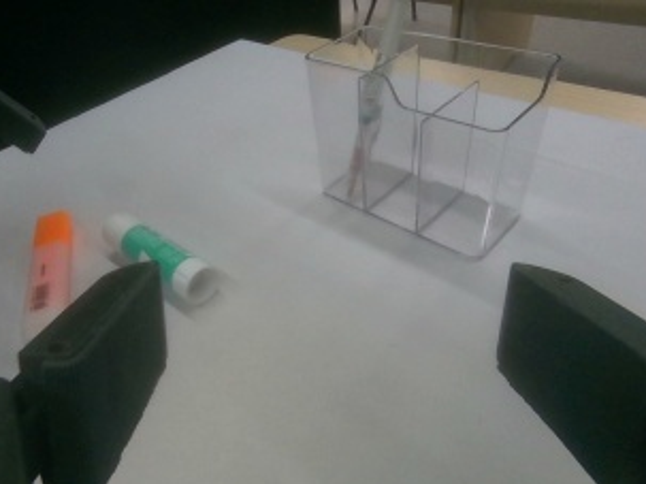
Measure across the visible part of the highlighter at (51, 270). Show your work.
True size: about 2.6 cm
Opposite edges: (30, 268), (70, 272)
Apparent size = sqrt((70 - 30)^2 + (272 - 268)^2) = 40 px
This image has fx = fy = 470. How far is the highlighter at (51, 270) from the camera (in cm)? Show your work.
Depth = focal length * true size / apparent size = 470 * 2.6 / 40 = 30.6 cm
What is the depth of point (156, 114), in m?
0.488
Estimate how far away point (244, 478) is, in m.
0.201
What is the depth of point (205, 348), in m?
0.255
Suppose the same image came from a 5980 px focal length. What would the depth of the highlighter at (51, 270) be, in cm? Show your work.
Depth = focal length * true size / apparent size = 5980 * 2.6 / 40 = 388.7 cm
